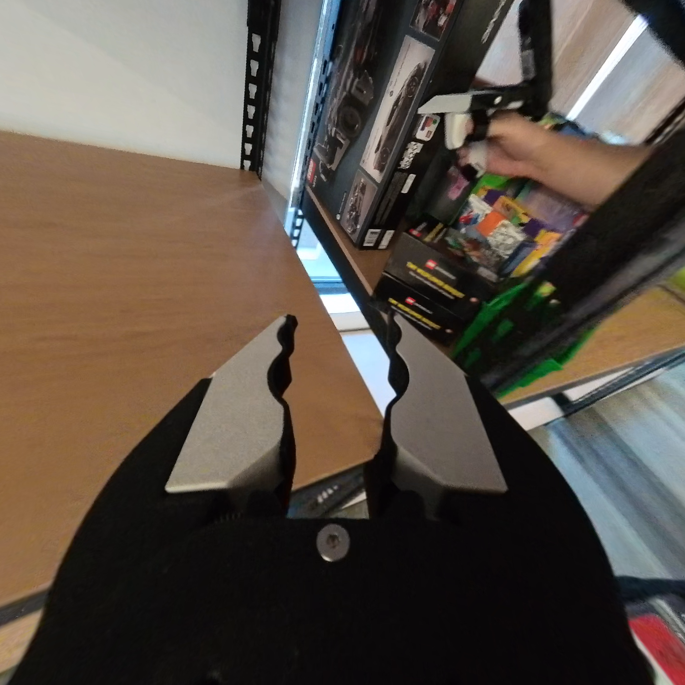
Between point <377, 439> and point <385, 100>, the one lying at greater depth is point <385, 100>.
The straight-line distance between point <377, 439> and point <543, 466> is 9 inches.
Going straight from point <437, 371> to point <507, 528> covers 2 inches.
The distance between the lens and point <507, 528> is 2 inches.
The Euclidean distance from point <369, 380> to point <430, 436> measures 40 inches.
